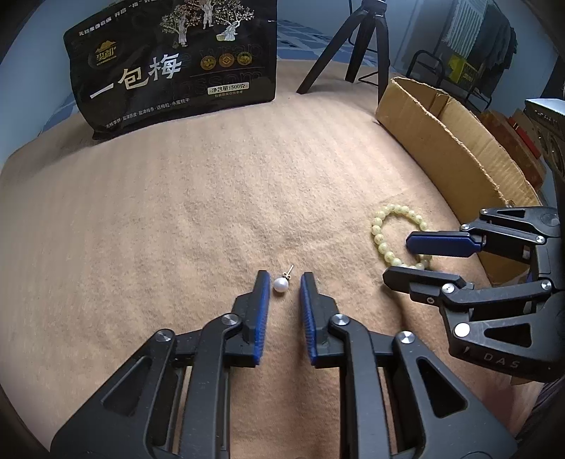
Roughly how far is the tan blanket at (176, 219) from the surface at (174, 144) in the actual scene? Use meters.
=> Approximately 0.087 meters.
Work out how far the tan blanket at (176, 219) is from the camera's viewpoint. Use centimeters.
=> Approximately 14.1 centimeters.
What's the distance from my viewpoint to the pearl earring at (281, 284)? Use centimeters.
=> Approximately 12.3 centimeters.
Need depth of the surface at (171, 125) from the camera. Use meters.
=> Approximately 0.196 meters.
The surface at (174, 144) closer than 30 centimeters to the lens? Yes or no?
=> Yes.
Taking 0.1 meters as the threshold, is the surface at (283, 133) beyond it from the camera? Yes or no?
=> Yes.
